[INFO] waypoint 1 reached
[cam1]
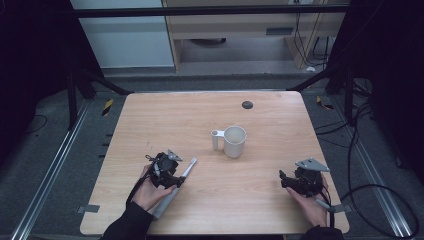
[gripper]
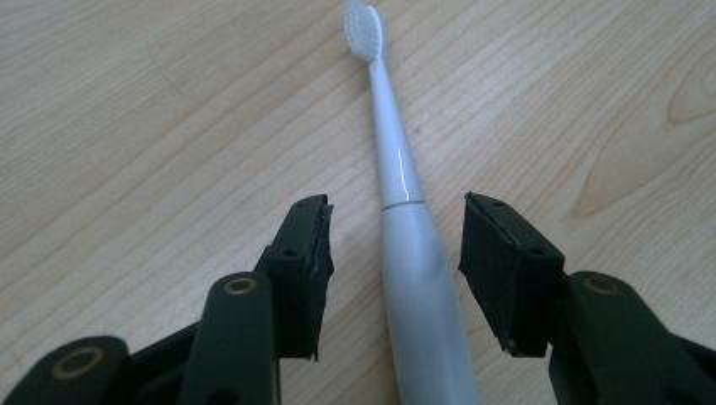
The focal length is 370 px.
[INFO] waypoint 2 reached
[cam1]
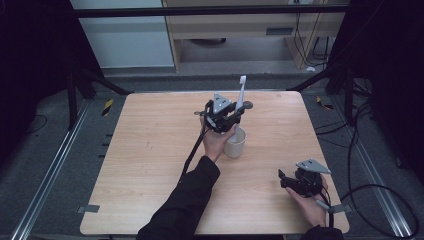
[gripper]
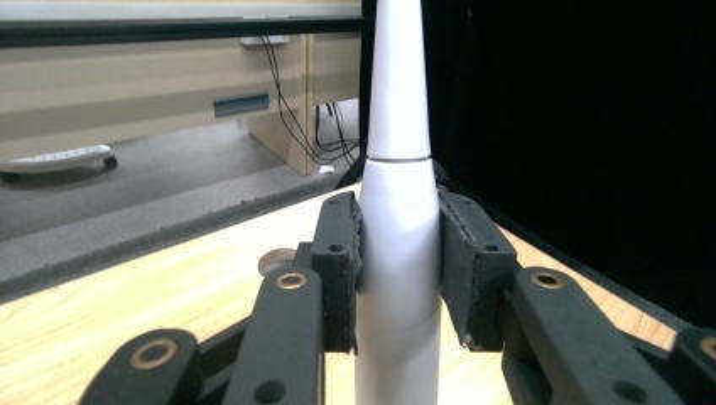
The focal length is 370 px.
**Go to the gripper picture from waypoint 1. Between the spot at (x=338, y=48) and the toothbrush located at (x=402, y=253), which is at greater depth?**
It would be the spot at (x=338, y=48).

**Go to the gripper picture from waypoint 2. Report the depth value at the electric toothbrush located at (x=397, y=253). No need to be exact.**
100 mm, roughly.

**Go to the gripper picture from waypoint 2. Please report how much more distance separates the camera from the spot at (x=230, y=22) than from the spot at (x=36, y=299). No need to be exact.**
594 mm more distance.

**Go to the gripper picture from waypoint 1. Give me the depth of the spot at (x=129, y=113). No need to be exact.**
About 154 mm.

